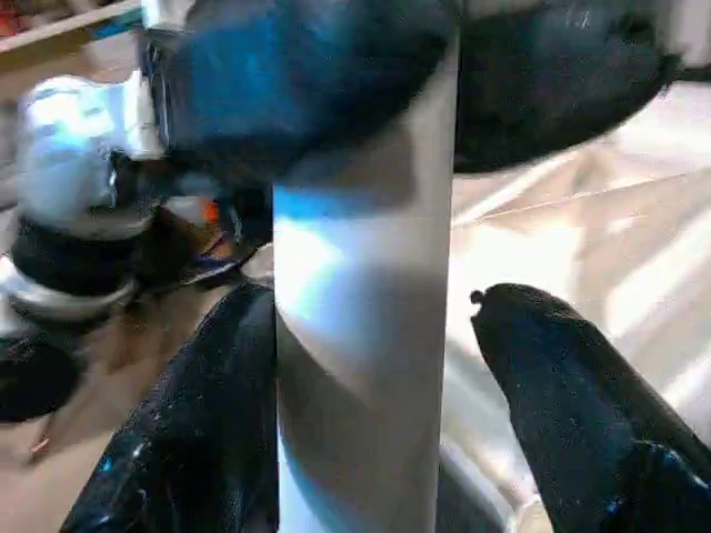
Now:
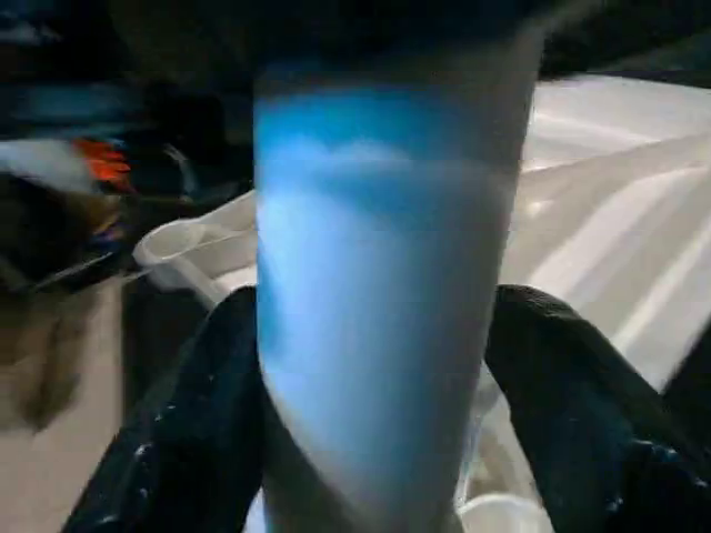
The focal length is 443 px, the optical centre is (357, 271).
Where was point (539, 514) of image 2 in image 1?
hidden
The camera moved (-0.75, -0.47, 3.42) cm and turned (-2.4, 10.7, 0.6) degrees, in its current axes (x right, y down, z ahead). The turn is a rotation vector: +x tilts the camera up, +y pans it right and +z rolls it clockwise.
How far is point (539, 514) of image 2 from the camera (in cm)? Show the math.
Match in image 1: hidden, so can't triangulate
Depth ≈ 16.7 cm
